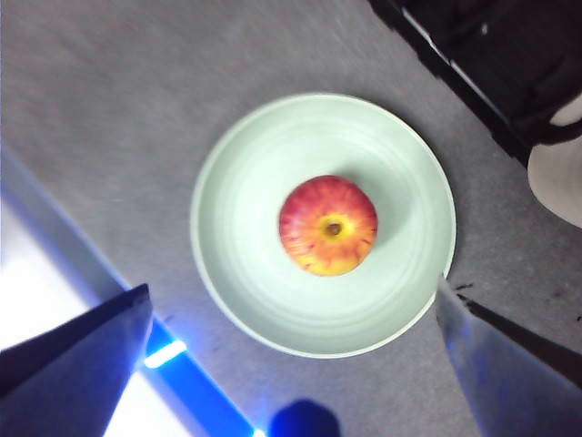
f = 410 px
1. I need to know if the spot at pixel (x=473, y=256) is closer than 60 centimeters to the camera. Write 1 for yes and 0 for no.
1
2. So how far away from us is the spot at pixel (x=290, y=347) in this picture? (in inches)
12 inches
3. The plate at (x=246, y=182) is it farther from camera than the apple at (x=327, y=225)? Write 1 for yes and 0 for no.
1
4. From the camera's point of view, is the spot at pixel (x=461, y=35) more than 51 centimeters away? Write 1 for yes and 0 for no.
0
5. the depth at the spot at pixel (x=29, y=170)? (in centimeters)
35 centimeters
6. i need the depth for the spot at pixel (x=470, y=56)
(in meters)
0.32 meters
